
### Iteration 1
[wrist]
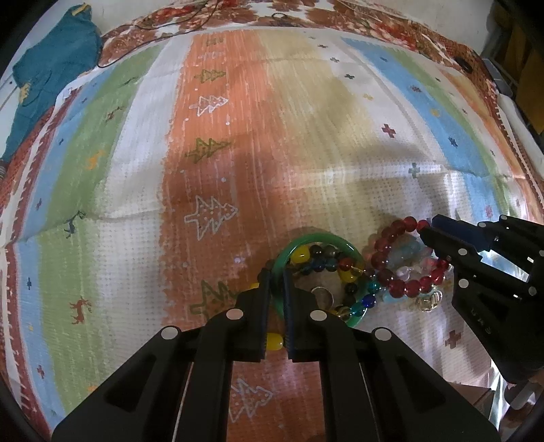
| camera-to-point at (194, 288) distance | 13.1 cm |
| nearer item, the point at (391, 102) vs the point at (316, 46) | the point at (391, 102) |
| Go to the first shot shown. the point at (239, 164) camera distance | 16.5 cm |
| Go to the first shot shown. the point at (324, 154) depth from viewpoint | 17.1 cm |

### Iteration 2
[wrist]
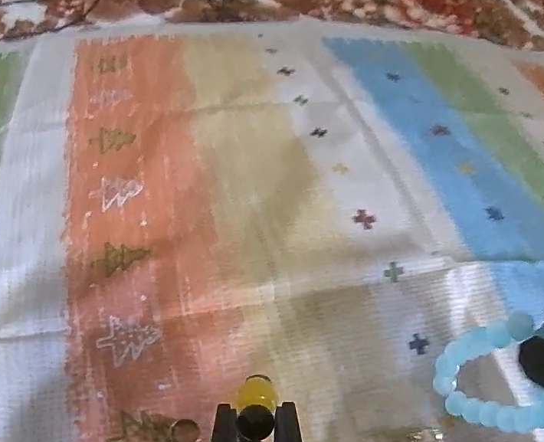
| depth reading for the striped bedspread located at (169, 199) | 36.5 cm |

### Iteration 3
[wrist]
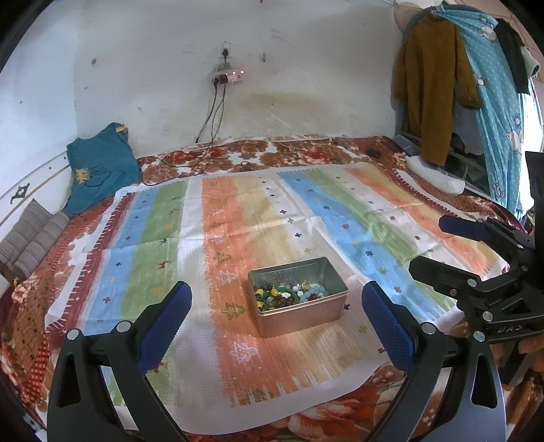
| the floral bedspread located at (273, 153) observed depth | 104.3 cm |
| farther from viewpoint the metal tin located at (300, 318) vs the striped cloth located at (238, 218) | the striped cloth |
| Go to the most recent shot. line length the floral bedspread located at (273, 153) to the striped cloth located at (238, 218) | 57.7 cm |
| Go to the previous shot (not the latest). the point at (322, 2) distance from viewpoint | 68.6 cm |
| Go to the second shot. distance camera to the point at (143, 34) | 55.2 cm |
